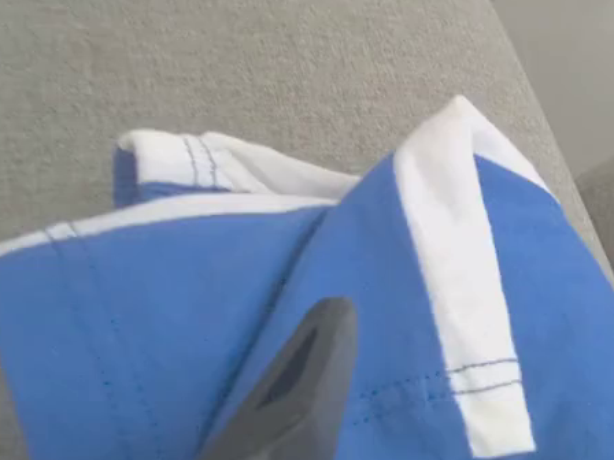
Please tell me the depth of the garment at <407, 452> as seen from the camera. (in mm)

112 mm

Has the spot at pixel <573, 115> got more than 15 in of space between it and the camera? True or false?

true

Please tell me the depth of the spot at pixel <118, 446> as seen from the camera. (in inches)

4.7 in

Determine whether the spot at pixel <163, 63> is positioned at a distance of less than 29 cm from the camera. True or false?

true

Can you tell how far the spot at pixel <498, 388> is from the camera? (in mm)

112 mm

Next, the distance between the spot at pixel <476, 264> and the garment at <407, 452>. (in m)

0.036 m

